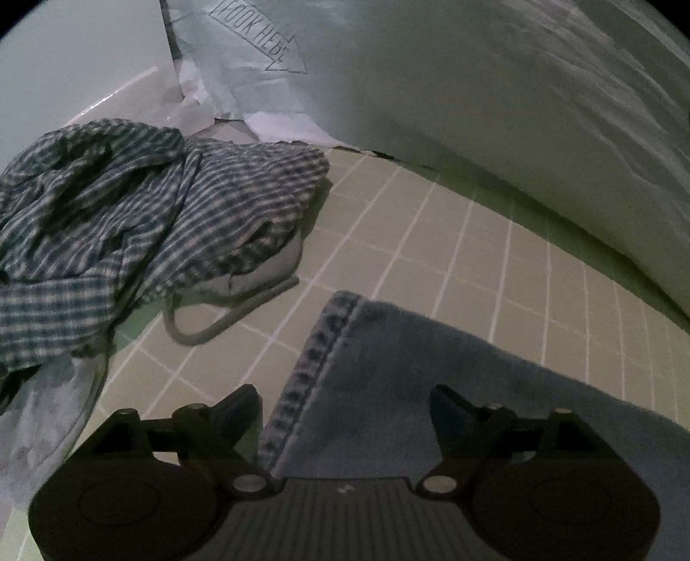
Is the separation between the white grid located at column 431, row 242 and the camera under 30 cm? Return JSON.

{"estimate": true}

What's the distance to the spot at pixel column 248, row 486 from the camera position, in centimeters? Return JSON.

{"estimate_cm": 6.0}

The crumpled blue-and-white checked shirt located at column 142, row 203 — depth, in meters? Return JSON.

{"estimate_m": 0.171}

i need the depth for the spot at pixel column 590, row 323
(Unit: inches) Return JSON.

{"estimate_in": 7.4}

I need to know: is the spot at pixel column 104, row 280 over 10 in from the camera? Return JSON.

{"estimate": false}

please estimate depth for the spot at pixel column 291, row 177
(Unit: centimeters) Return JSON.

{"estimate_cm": 21.7}

